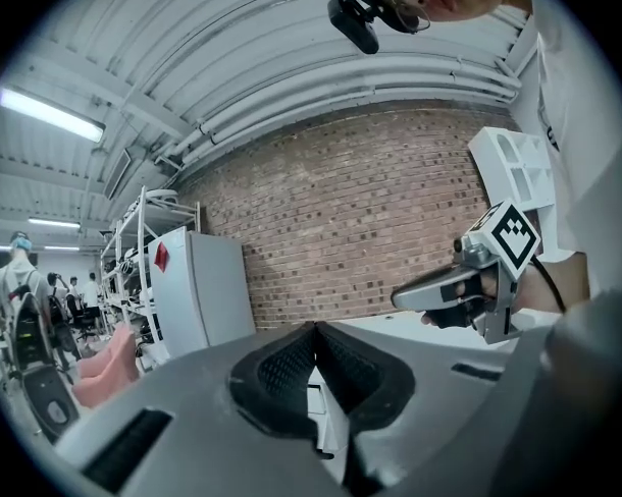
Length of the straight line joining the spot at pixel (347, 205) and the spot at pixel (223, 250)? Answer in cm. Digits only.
96.9

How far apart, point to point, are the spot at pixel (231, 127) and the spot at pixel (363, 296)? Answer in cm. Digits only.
183.2

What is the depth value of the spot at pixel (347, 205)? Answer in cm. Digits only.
111.0

